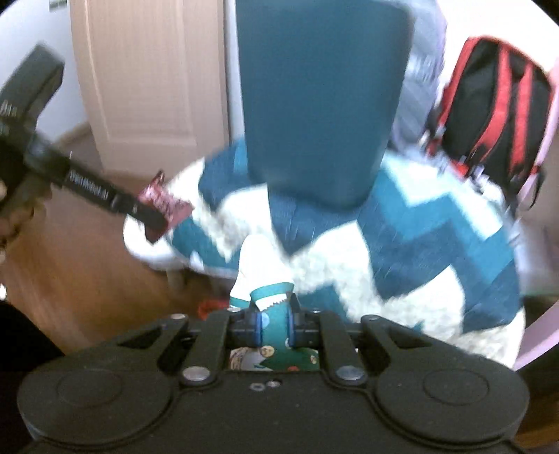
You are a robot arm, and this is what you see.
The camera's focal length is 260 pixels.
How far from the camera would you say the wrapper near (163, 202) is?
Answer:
219 millimeters
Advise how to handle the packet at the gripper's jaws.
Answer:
Grip it gently but securely, since it looks like a thin, flexible packet that could crumple or slip.
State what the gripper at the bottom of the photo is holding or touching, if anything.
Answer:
The black gripper appears to have a green-and-white packet between its jaws.
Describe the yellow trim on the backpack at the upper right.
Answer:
The trim on the backpack is red, not yellow.
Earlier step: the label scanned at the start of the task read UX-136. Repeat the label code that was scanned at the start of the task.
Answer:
The label code scanned at the start was UX-136.
